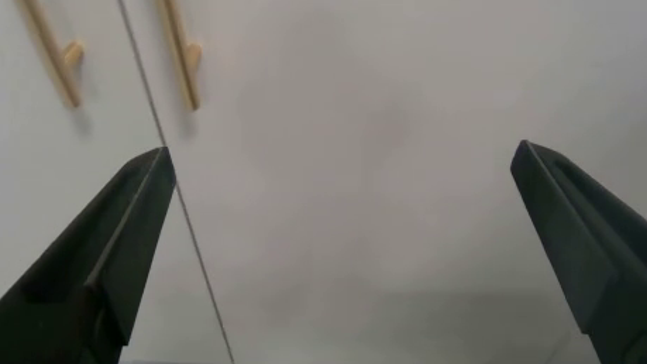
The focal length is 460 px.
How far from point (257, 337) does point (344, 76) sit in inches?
14.54

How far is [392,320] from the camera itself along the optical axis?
486 millimetres

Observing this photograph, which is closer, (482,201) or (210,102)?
(210,102)

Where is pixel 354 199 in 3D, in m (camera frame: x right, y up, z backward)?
(0.023, -0.013, -0.345)

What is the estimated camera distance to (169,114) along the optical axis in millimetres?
291

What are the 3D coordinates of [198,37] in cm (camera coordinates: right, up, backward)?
(-7.0, 8.1, -25.1)

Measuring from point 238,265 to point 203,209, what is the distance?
3.22 inches

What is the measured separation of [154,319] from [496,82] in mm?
433

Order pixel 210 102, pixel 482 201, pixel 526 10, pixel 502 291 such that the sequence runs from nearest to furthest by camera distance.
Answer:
pixel 526 10 < pixel 210 102 < pixel 482 201 < pixel 502 291

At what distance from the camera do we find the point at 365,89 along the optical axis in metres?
0.273

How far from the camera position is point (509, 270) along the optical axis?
1.336ft

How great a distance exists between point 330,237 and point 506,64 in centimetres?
19.2

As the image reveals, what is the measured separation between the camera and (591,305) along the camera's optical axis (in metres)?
0.095

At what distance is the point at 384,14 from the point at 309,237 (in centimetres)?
19.9

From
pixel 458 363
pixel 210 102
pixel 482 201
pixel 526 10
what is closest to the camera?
pixel 526 10

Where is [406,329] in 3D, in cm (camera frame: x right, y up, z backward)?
(9.0, -16.0, -50.1)

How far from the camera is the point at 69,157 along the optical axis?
0.321 metres

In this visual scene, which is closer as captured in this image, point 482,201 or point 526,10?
point 526,10

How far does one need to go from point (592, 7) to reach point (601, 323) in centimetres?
20.2

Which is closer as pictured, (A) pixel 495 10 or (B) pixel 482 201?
(A) pixel 495 10

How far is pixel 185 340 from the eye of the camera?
0.544 m

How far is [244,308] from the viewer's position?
1.563 feet

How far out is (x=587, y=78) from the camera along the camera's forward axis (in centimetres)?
26.4
